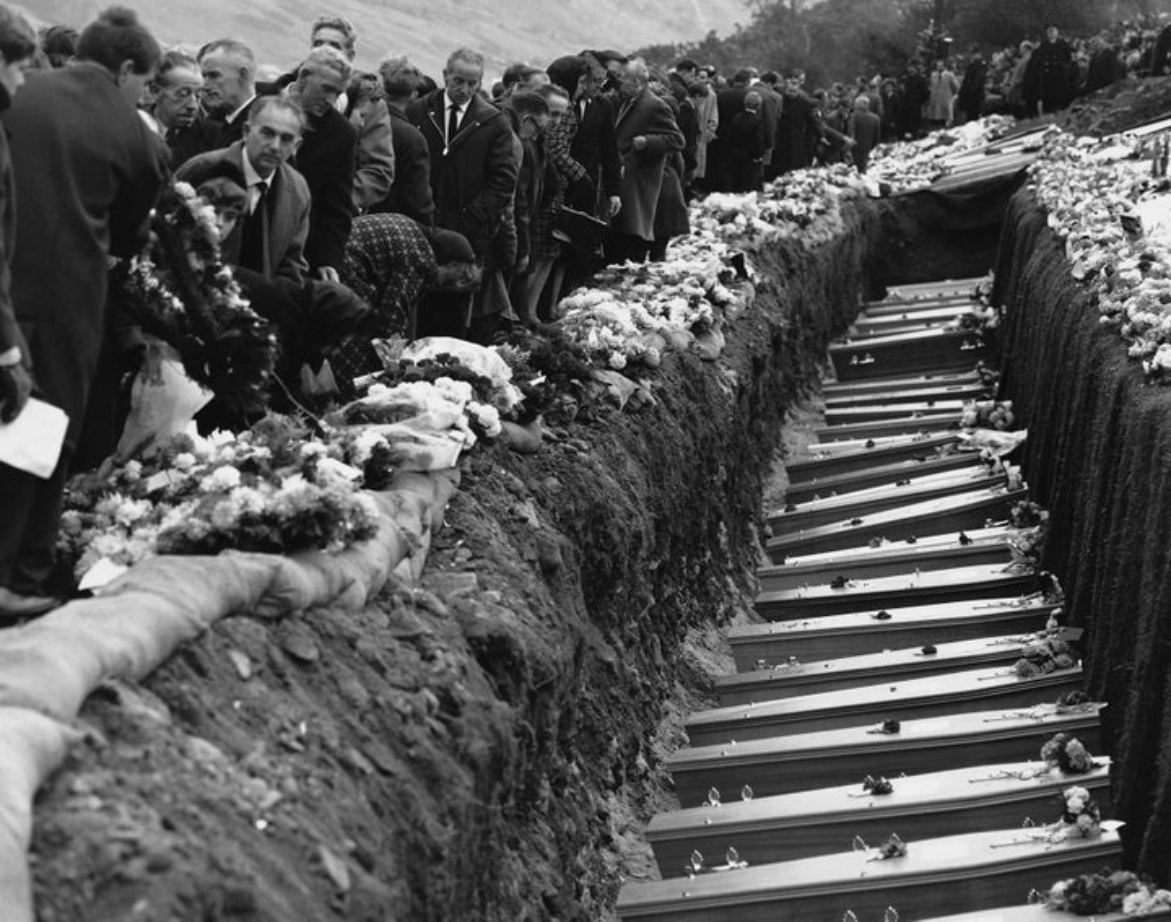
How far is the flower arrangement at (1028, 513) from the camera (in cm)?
1682.8
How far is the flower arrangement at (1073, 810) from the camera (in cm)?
932.8
